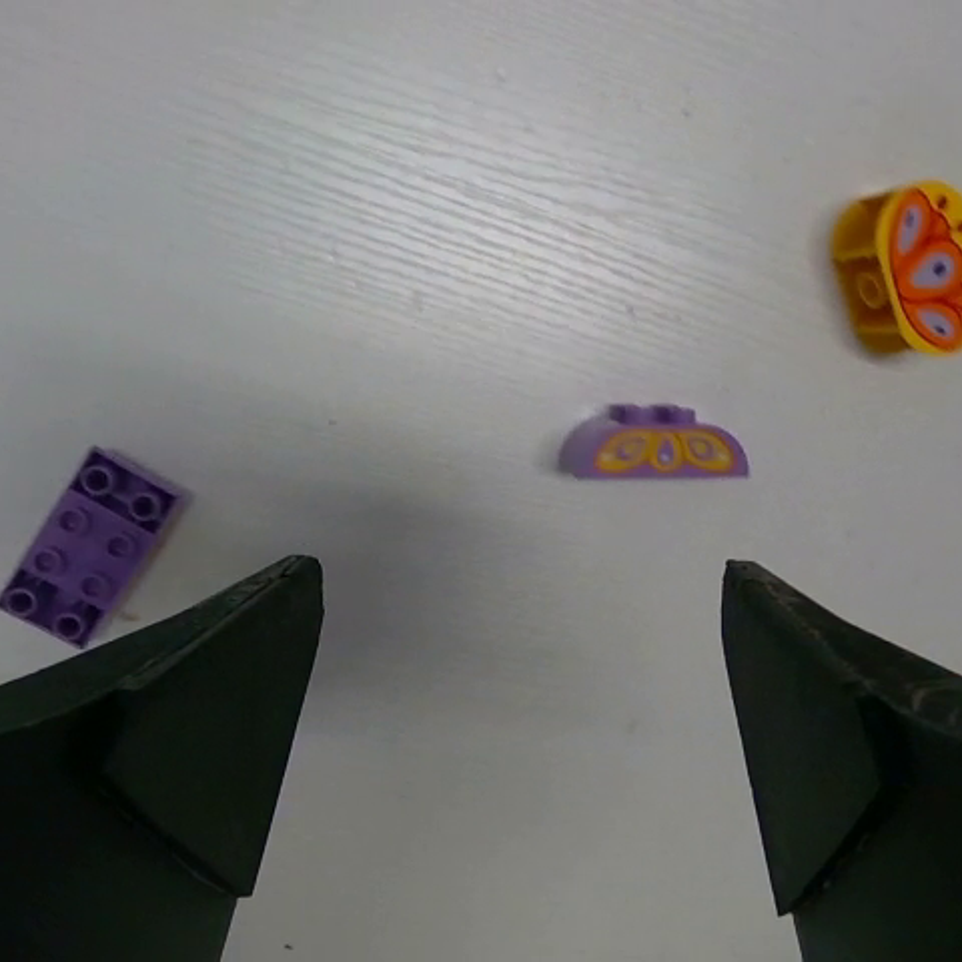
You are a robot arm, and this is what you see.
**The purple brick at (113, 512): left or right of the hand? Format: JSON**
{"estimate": "left"}

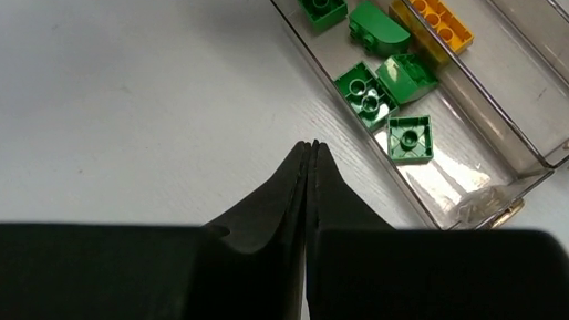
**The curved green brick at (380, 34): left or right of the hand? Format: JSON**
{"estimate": "right"}

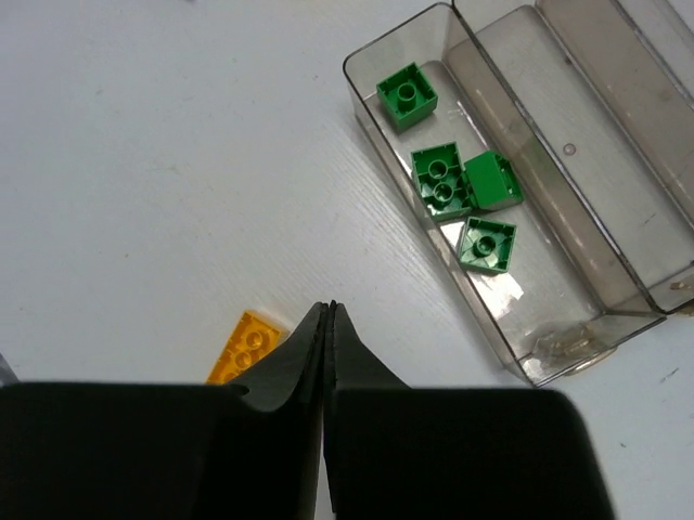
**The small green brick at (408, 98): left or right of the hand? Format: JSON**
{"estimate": "right"}

